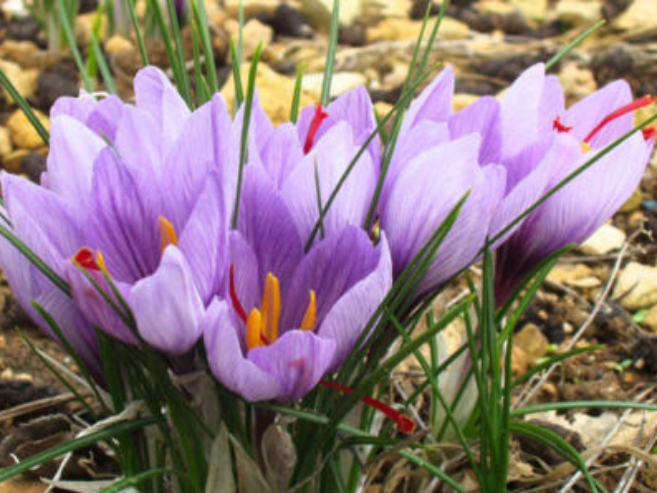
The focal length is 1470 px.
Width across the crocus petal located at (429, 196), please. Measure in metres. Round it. 0.02 m
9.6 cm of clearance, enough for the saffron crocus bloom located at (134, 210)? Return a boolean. true
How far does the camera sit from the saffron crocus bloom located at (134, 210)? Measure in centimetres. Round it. 32 cm
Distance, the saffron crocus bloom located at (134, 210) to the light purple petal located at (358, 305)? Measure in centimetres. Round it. 5 cm
